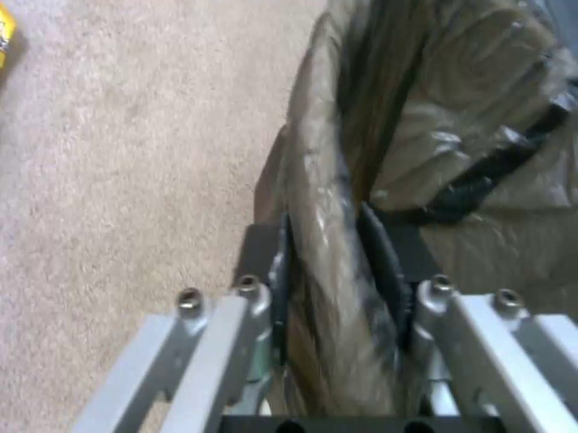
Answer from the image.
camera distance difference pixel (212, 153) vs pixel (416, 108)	16.4 centimetres.
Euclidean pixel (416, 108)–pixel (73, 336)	30.6 centimetres.
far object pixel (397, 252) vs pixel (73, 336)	Pixel (73, 336).
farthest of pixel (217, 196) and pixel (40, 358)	Pixel (217, 196).
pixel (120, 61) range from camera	35.5 centimetres.
